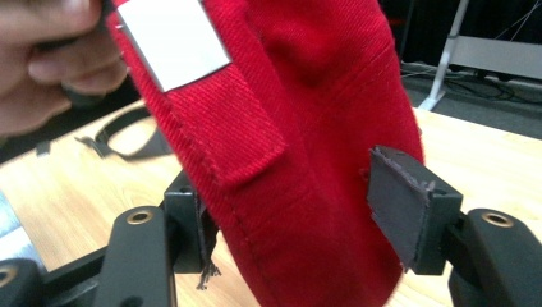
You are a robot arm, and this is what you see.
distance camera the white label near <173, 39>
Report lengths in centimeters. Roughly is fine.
7 cm.
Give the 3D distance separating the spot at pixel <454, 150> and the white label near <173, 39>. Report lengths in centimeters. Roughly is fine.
50 cm.
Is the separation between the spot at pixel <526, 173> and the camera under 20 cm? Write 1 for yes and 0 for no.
0
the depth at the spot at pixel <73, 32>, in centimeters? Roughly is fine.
13 cm.
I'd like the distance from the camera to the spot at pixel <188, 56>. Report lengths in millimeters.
70 mm.
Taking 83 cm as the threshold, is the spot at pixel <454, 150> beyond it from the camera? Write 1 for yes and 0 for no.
0
